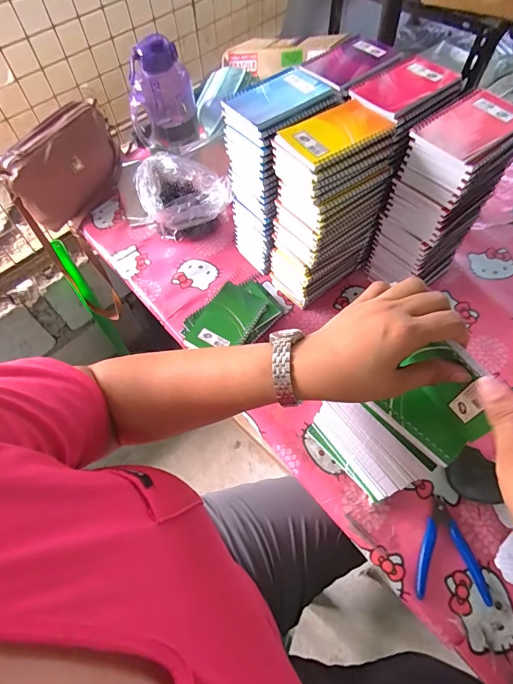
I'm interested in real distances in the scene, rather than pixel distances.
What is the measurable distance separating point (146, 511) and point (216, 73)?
89.4 cm

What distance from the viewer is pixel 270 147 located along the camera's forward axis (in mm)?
504

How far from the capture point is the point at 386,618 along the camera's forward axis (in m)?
1.050

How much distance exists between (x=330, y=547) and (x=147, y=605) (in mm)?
375

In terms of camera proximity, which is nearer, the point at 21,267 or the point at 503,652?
the point at 503,652

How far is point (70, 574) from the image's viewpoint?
0.211m

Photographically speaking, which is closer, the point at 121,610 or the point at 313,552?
the point at 121,610

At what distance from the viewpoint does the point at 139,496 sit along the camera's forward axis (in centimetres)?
29.3

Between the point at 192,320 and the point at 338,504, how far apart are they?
13.88 inches

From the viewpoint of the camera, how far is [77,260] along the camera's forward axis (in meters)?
1.013

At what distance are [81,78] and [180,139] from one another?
0.227 metres

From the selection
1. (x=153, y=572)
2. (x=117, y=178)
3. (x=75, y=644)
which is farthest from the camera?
(x=117, y=178)

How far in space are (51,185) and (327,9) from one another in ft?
3.041

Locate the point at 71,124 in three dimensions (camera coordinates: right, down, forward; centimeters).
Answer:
(-36.3, -42.8, 74.2)

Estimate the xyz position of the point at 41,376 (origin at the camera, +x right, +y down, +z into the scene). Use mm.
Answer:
(-177, 28, 315)

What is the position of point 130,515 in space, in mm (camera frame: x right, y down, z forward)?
(-89, 121, 273)

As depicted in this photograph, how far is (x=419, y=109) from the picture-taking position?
49.5 centimetres

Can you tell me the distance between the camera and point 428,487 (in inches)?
21.14

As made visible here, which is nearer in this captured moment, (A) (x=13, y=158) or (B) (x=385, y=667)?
(B) (x=385, y=667)

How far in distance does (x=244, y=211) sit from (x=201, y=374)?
438mm

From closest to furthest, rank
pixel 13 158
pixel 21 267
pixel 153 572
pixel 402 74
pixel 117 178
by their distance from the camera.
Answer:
1. pixel 153 572
2. pixel 402 74
3. pixel 13 158
4. pixel 117 178
5. pixel 21 267

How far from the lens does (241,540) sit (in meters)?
0.520

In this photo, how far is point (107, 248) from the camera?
775mm
